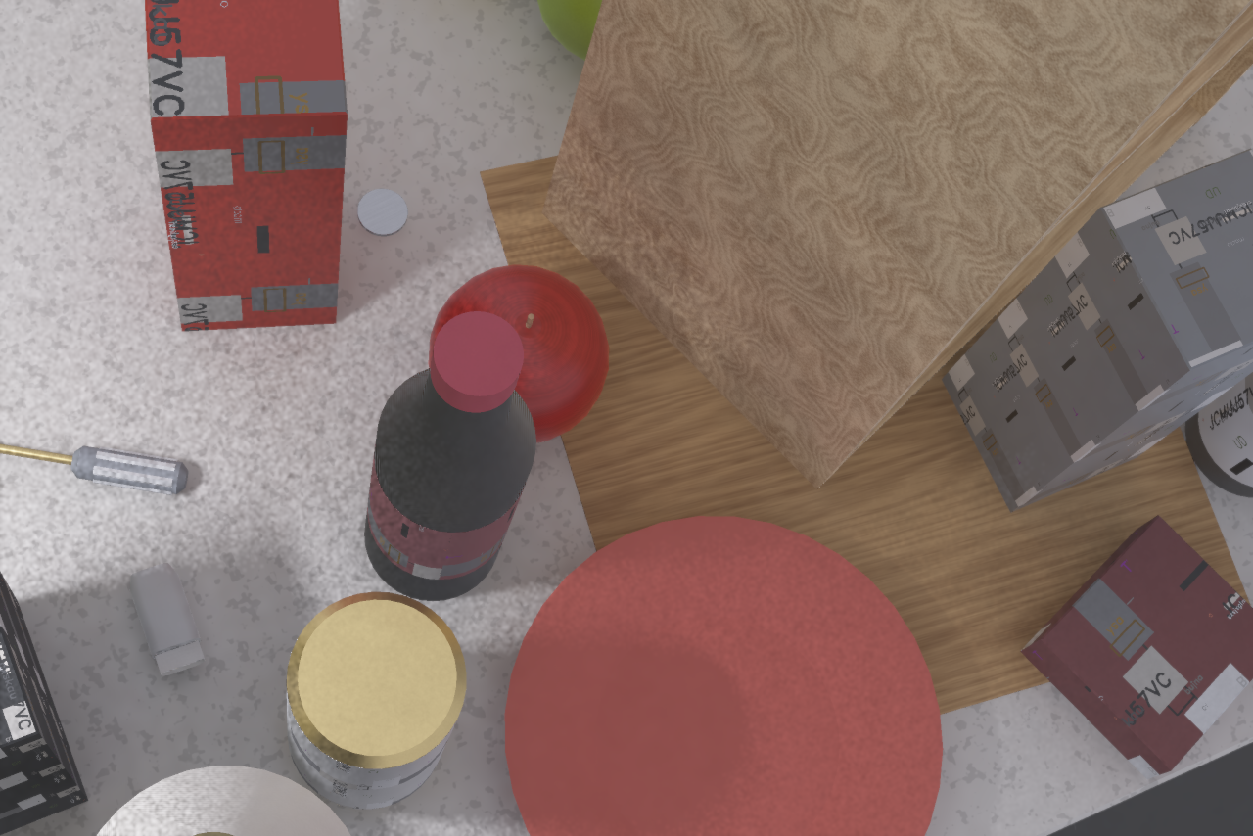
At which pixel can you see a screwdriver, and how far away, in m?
(116,467), 0.839 m

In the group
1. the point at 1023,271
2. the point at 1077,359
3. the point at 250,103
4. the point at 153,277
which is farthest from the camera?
the point at 1023,271

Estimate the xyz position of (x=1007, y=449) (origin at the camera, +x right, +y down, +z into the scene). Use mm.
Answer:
(173, 14, 891)

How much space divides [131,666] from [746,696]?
0.264 meters

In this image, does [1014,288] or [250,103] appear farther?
[1014,288]

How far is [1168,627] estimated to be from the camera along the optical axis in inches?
34.53

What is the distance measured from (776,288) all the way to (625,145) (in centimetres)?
8.7

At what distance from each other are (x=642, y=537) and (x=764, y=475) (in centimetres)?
7.4

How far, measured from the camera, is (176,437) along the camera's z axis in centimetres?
86.2

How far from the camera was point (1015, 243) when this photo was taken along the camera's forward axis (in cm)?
64.4

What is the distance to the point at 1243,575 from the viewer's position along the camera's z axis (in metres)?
0.923

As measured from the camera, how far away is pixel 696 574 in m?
0.866

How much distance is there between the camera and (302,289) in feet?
2.777

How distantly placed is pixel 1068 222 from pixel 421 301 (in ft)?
1.036

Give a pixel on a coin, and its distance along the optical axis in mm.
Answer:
(382, 212), 909 mm

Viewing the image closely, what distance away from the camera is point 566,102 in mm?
945

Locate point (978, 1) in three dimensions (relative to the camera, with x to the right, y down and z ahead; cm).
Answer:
(10.3, -12.2, 57.4)

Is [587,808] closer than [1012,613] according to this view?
Yes

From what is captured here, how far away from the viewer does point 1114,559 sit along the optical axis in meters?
0.889
